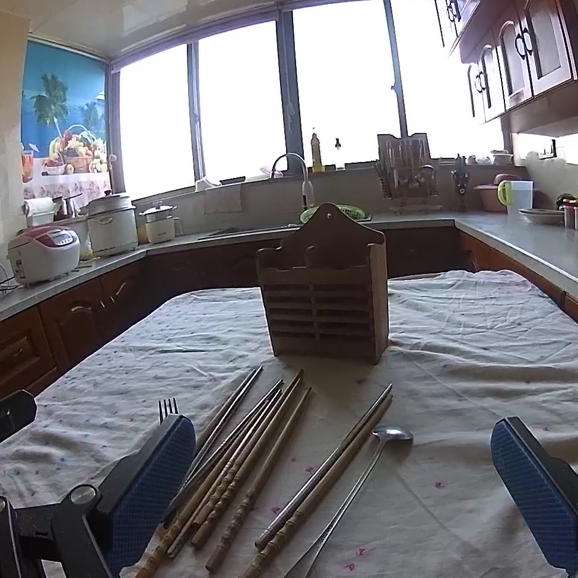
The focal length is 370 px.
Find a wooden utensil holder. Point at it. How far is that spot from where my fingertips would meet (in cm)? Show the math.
Where the fingertips would meet: at (343, 413), depth ≈ 12.9 cm
Wooden utensil holder: at (324, 279), depth ≈ 41.0 cm
Forward = object depth - fingertip depth = 41.0 - 12.9 = 28.1 cm
Right of the fingertips ≈ -1.9 cm
Down from the fingertips ≈ -7.4 cm
Distance = sqrt(forward^2 + right^2 + down^2) = sqrt(28.1^2 + (-1.9)^2 + (-7.4)^2) = 29.1 cm
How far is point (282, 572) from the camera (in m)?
0.174
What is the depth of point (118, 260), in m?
1.344
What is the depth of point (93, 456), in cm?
27.0
